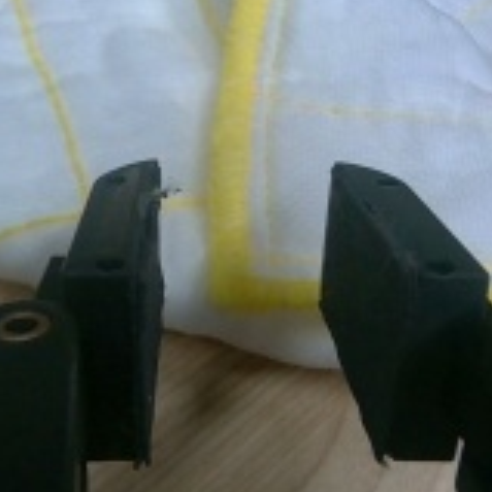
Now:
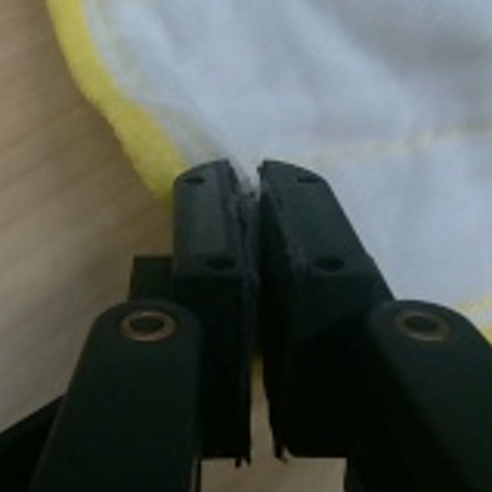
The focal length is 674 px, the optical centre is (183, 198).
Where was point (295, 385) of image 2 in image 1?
on the gripper
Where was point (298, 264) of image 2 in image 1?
on the gripper
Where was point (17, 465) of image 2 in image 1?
on the gripper
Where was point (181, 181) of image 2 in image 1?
on the gripper
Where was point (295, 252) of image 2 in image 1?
on the gripper
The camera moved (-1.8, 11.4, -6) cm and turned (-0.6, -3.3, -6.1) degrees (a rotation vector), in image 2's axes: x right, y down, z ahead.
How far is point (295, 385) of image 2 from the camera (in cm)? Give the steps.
Match in image 1: it moves with the camera, so can't triangulate
Depth: about 7.9 cm
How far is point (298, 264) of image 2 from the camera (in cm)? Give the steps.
Match in image 1: it moves with the camera, so can't triangulate
Depth: about 7.9 cm
